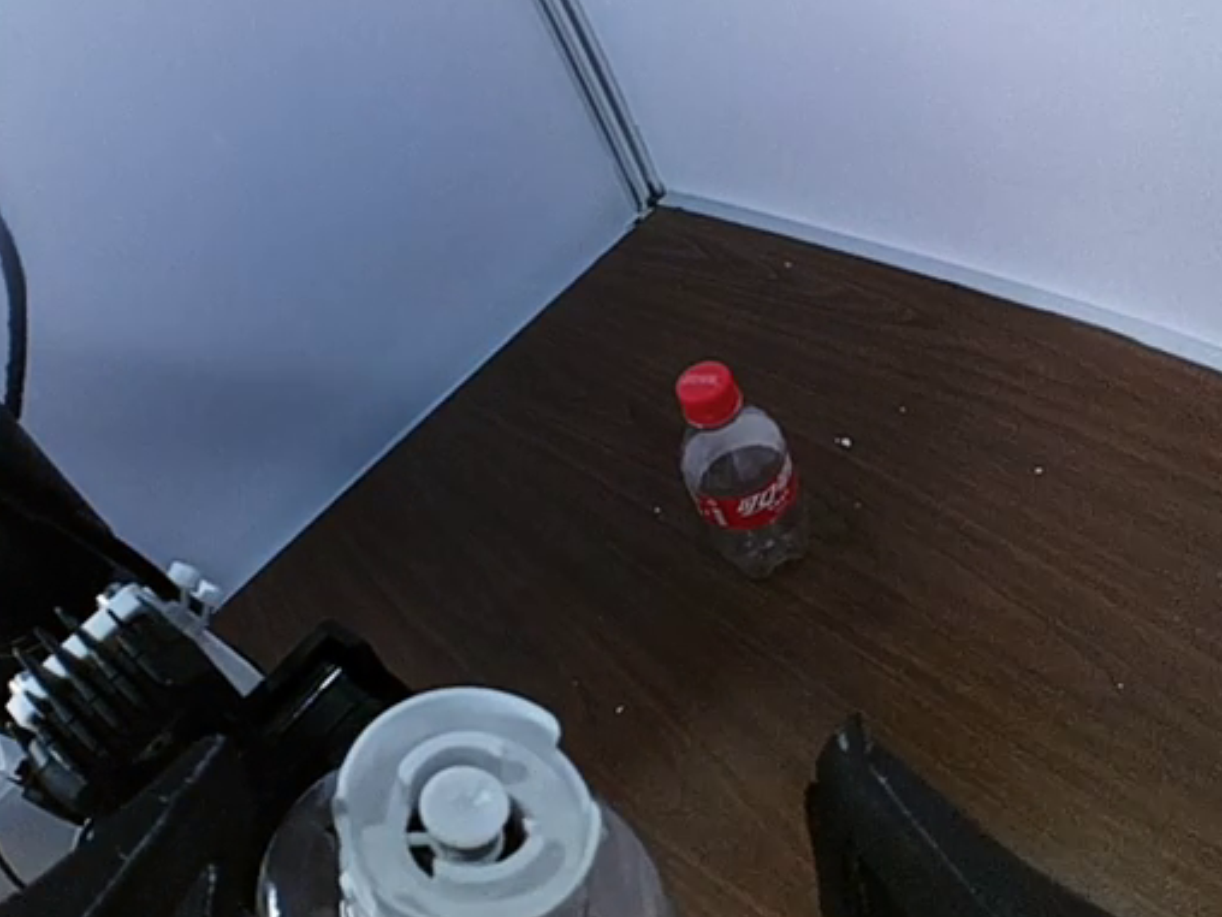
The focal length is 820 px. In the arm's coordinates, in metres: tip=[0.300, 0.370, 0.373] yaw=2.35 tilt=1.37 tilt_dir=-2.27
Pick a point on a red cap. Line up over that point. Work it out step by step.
Red cap: at (708, 391)
Spot straight below the gripper: (532, 788)
Offset right in the image ≈ 0.017 m
Offset up in the image ≈ 0.274 m
Image right, in the arm's axes = (cos(yaw), sin(yaw)) = (cos(2.35), sin(2.35)) = (-0.703, 0.711)
Image up, in the arm's axes = (-sin(yaw), cos(yaw)) = (-0.711, -0.703)
Move = offset right × image right + offset up × image up = 0.017 × (-0.703, 0.711) + 0.274 × (-0.711, -0.703) = (-0.207, -0.181) m
New position = tip + move = (0.300, 0.370) + (-0.207, -0.181) = (0.093, 0.189) m
Distance to move = √((-0.207)² + (-0.181)²) = 0.275 m
Lined up before moving (within 0.02 m)? 0.275 ≥ 0.02, so no
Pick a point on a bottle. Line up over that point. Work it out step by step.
Bottle: at (734, 458)
Spot straight below the gripper: (532, 788)
Offset right in the image ≈ 0.017 m
Offset up in the image ≈ 0.267 m
Image right, in the arm's axes = (cos(yaw), sin(yaw)) = (cos(2.35), sin(2.35)) = (-0.703, 0.711)
Image up, in the arm's axes = (-sin(yaw), cos(yaw)) = (-0.711, -0.703)
Move = offset right × image right + offset up × image up = 0.017 × (-0.703, 0.711) + 0.267 × (-0.711, -0.703) = (-0.202, -0.176) m
New position = tip + move = (0.300, 0.370) + (-0.202, -0.176) = (0.098, 0.194) m
Distance to move = √((-0.202)² + (-0.176)²) = 0.268 m
Lined up before moving (within 0.02 m)? 0.268 ≥ 0.02, so no
